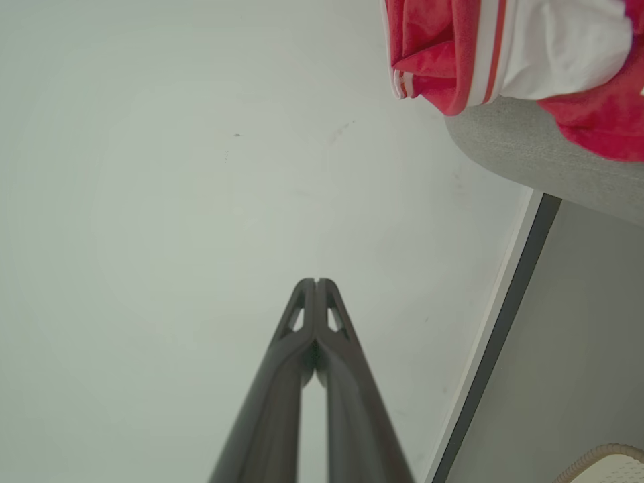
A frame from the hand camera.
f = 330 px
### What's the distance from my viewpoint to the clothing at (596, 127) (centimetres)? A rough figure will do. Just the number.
18

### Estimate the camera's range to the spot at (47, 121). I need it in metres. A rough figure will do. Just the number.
0.51

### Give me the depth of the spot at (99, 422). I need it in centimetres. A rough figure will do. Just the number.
73

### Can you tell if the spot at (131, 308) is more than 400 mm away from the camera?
Yes.

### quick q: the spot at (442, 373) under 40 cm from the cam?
No.

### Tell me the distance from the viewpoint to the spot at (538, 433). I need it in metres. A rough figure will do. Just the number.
0.59

